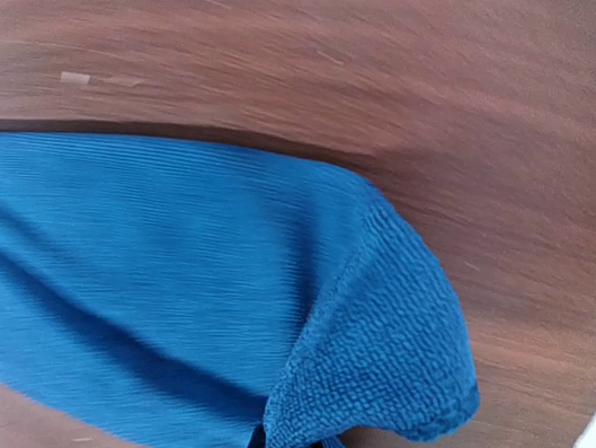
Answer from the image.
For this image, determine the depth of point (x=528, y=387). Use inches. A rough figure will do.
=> 5 inches
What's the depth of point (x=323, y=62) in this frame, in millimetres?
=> 113 millimetres
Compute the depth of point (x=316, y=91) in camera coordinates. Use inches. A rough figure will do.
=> 5 inches
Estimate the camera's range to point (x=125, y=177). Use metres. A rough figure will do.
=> 0.13 metres
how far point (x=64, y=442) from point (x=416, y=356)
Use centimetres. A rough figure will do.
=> 20 centimetres
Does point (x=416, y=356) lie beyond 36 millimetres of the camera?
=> Yes
